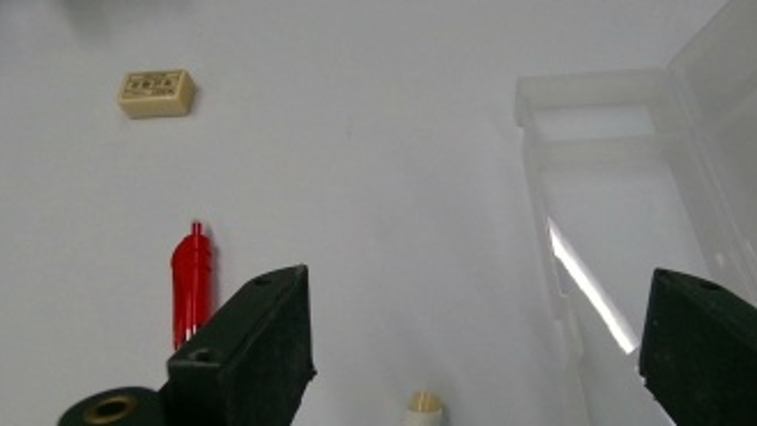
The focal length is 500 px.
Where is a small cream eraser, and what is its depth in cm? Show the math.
Pixel: (155, 95)
Opposite edges: (118, 96), (193, 92)
Size in pixels = √((193 - 118)² + (96 - 92)²) = 75 px
Real size ≈ 3.7 cm
Depth = focal length × real size / size in pixels = 500 × 3.7 / 75 = 24.7 cm
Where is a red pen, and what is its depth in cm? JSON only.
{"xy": [192, 254], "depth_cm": 20.8}
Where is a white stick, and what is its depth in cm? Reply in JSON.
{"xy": [422, 417], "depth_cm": 17.2}
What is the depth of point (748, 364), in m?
0.07
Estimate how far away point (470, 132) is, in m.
0.25
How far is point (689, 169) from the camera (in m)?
0.23
